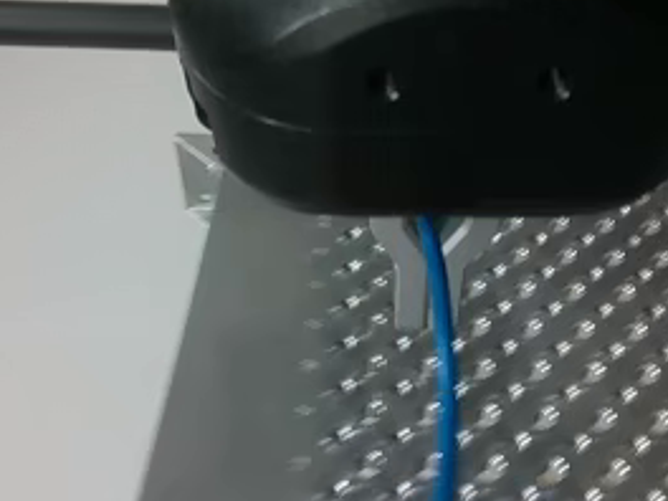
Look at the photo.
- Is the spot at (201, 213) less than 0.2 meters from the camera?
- Nope
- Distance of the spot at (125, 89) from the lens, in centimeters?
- 45 centimeters
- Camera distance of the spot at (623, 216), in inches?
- 13 inches
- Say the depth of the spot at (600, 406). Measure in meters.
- 0.27 meters
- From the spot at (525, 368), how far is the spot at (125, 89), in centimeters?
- 29 centimeters
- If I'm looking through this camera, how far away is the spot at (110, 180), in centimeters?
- 37 centimeters
